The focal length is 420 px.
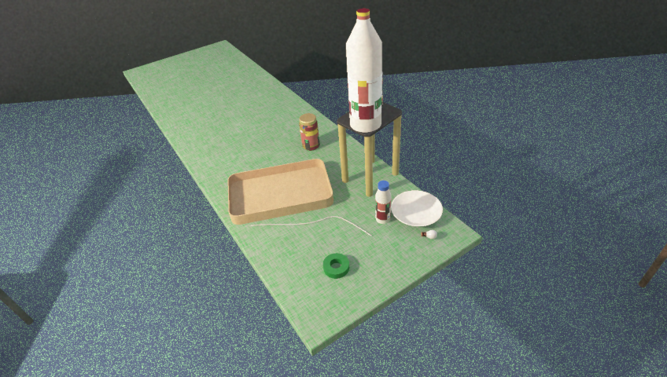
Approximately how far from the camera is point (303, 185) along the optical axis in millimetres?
1356

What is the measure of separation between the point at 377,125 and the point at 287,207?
35.8cm

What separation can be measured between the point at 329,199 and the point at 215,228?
46.70 inches

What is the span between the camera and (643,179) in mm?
2306

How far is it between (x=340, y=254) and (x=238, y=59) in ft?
4.51

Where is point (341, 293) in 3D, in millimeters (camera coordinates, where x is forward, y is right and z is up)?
(1050, 21, -263)

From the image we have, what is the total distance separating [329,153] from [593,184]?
166.0cm

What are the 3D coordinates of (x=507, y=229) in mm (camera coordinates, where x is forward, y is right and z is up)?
(2109, 876, -208)

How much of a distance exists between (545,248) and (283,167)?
1.38 meters

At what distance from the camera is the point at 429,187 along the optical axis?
2.38 metres

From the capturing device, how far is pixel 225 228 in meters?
2.25

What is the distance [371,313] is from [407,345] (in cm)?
78.4

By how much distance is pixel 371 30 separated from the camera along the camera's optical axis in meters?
0.99

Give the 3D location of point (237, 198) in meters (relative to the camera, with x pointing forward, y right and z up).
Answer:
(1.333, -0.304, -0.031)

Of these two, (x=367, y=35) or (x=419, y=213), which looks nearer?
(x=367, y=35)

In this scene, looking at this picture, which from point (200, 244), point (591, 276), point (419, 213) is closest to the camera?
point (419, 213)

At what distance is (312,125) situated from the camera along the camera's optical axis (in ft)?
4.68

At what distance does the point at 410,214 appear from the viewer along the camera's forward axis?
122.9cm

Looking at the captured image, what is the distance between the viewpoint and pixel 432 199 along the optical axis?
1.25 metres

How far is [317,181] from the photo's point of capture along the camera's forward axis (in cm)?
136.8

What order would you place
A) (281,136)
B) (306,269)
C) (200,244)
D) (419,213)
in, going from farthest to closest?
(200,244)
(281,136)
(419,213)
(306,269)

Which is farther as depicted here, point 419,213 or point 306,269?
point 419,213
